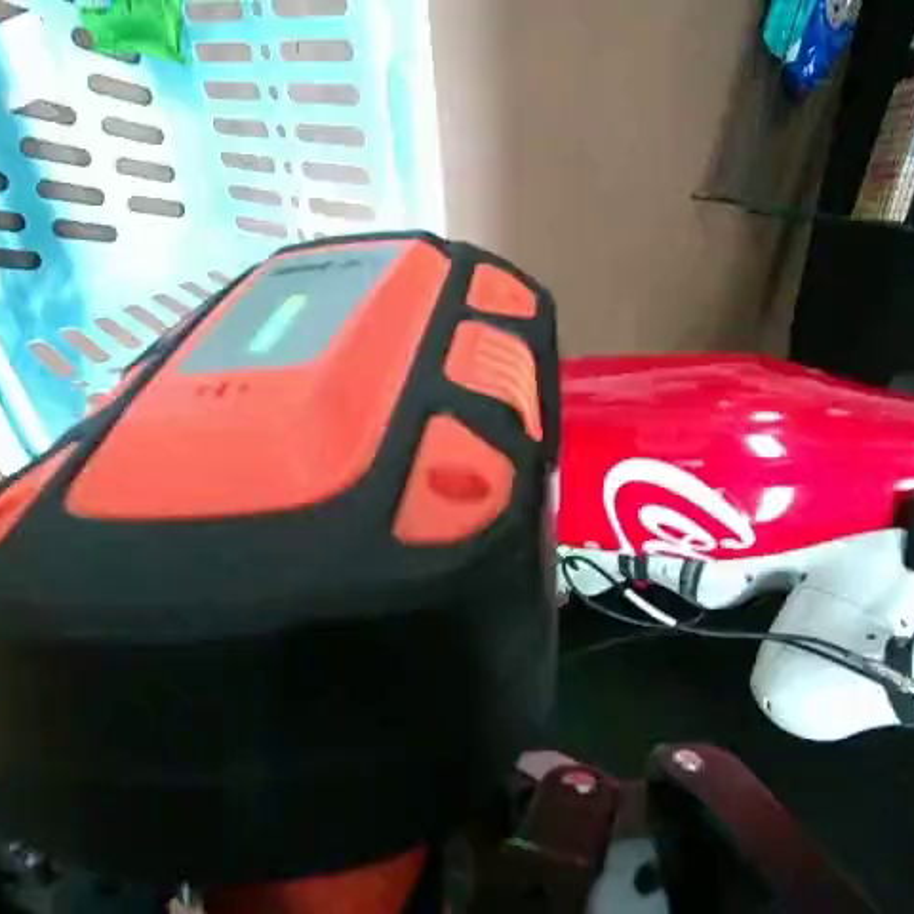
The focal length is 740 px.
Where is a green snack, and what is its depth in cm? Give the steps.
Position in the image: (145, 29)
Endpoints: (88, 31), (181, 31)
Size in the image = 181 - 88 = 93 px
Physical size ≈ 5.1 cm
Depth = focal length × physical size / size in the image = 740 × 5.1 / 93 = 40.6 cm
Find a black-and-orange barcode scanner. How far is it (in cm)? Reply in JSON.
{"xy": [242, 633], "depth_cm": 5.5}
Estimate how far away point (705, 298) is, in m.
1.03
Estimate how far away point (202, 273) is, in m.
0.47
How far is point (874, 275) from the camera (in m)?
1.19
